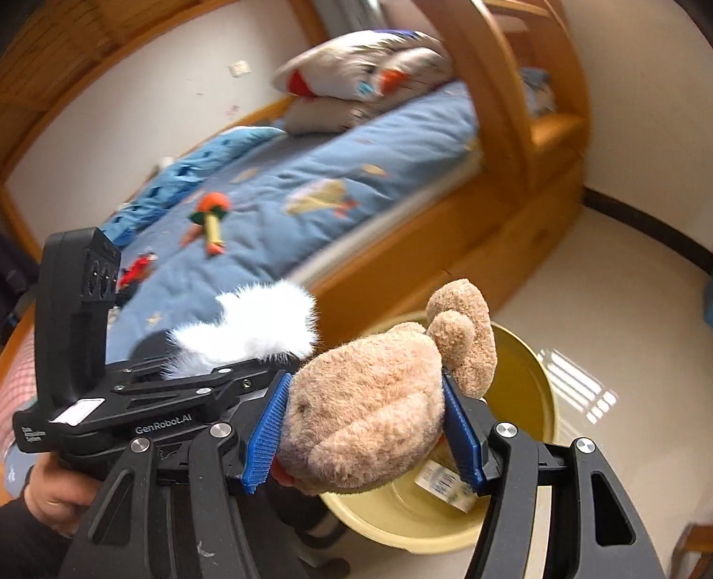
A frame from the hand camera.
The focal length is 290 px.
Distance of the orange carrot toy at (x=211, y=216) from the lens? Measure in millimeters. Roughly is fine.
520 millimeters
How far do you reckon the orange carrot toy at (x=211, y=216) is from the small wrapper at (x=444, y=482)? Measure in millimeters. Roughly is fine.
655 millimeters
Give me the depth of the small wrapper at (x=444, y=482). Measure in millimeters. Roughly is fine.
385 millimeters
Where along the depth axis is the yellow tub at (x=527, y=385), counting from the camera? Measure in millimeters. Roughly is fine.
284 millimeters
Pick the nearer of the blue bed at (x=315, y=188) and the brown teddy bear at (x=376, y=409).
The brown teddy bear
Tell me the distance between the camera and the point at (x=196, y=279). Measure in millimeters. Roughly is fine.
410 millimeters
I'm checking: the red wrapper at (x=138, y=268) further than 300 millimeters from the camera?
Yes
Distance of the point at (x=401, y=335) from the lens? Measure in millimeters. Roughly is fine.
108 millimeters
